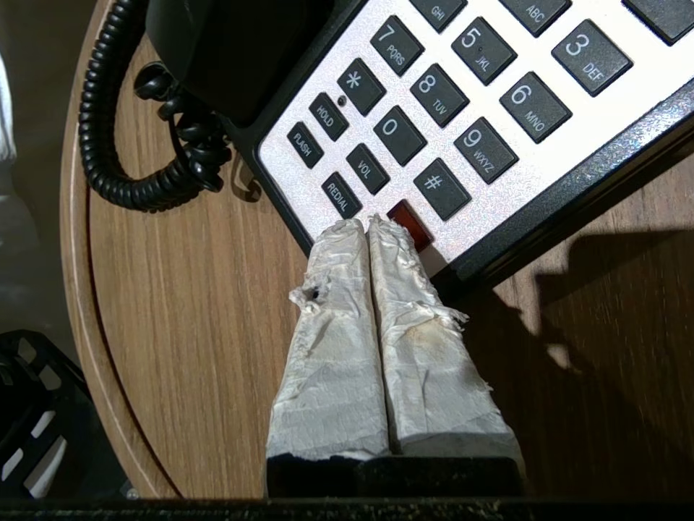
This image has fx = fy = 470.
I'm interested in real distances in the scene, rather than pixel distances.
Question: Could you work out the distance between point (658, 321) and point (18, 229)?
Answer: approximately 53 centimetres

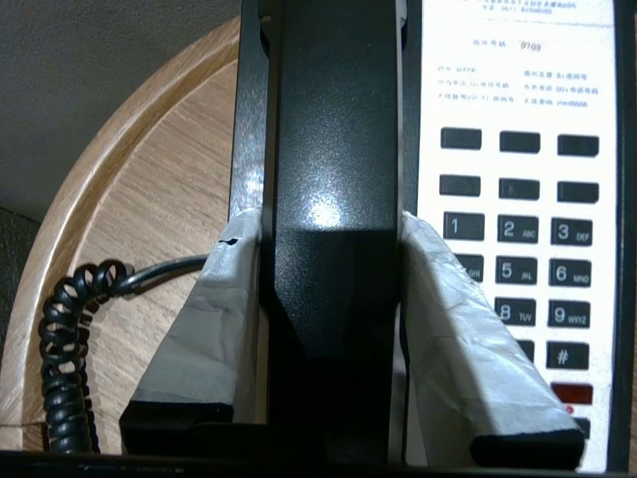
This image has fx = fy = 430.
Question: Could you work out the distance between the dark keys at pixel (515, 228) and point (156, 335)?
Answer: approximately 16 centimetres

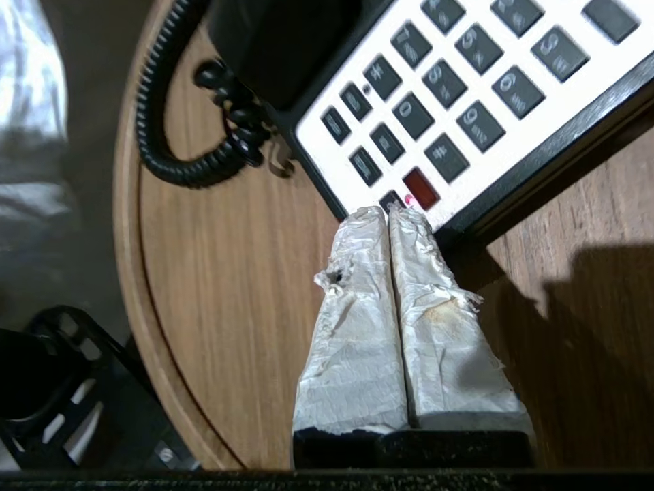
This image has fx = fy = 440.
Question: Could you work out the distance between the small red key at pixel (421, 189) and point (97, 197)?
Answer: approximately 47 centimetres

